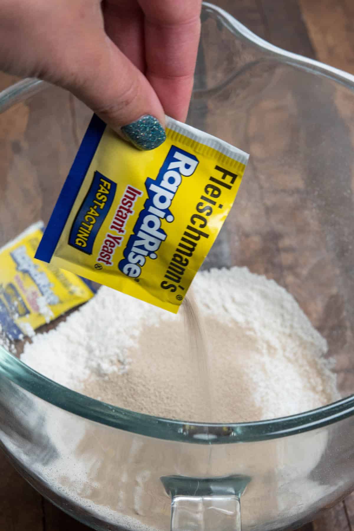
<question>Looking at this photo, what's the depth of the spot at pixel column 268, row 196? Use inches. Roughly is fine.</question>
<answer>21</answer>
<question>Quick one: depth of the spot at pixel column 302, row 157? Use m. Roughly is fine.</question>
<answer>0.50</answer>
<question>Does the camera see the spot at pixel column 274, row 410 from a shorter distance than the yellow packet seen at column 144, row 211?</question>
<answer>Nope.</answer>
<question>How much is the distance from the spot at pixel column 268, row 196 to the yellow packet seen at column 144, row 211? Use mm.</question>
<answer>168</answer>
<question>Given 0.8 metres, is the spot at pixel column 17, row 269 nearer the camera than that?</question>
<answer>Yep.</answer>
